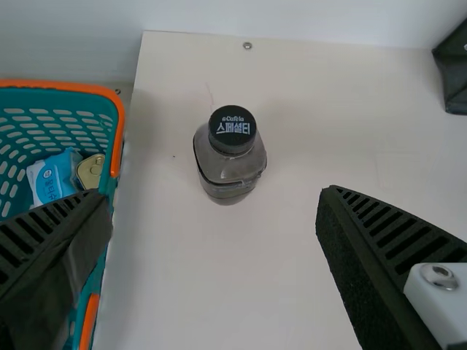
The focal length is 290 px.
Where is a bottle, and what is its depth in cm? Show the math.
Location: (230, 164)
Endpoints: (195, 160), (263, 143)
Span in the image = √((263 - 195)² + (160 - 143)²) = 70 px
Real span ≈ 6.4 cm
Distance from the camera = focal length · real span / span in the image = 290 · 6.4 / 70 = 26.5 cm
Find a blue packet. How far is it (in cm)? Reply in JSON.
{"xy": [55, 179], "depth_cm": 45.2}
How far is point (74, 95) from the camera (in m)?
0.372
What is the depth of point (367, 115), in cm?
42.8
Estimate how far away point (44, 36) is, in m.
0.472
